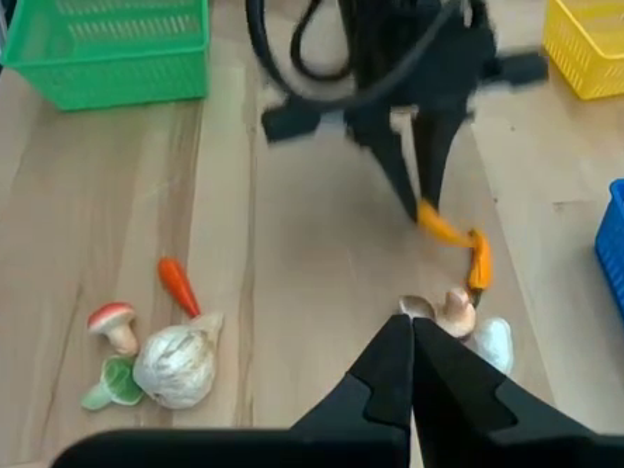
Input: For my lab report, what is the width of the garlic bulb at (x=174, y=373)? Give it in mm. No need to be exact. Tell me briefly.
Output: The garlic bulb at (x=174, y=373) is roughly 39 mm across.
